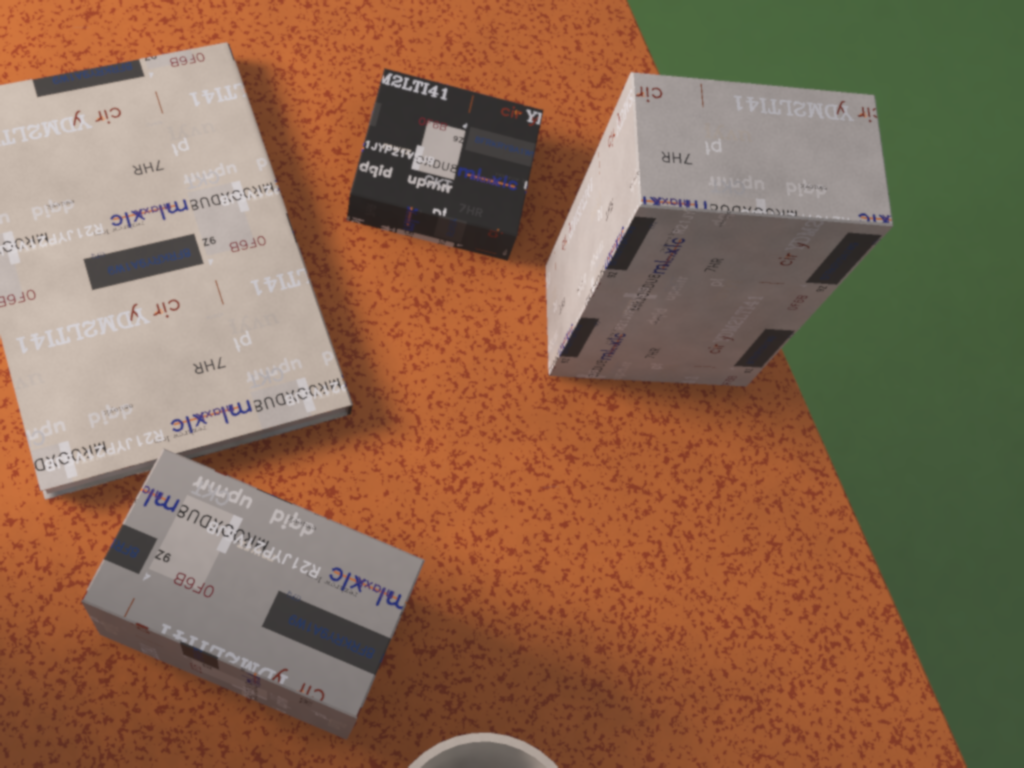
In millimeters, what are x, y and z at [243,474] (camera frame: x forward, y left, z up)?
(608, 124, -42)

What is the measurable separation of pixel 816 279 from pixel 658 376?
120mm

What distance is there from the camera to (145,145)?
64.7cm

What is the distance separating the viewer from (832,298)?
1646 millimetres

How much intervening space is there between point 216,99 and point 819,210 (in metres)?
0.32

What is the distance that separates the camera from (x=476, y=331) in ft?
2.15

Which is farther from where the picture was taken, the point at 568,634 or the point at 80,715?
the point at 568,634

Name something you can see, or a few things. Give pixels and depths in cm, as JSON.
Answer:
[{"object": "box", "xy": [252, 593], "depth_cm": 52.1}]

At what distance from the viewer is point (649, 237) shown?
521mm

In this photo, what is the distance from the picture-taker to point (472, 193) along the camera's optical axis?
0.65 metres

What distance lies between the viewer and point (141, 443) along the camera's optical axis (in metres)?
0.59

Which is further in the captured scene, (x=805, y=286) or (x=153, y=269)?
(x=153, y=269)

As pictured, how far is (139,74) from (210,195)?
7.7 cm

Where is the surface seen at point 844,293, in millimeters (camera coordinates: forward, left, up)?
(1652, -419, 114)

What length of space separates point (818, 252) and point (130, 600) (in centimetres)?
30.7

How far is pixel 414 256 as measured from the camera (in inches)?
26.20

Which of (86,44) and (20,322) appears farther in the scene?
(86,44)

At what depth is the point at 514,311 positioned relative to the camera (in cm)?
66.4
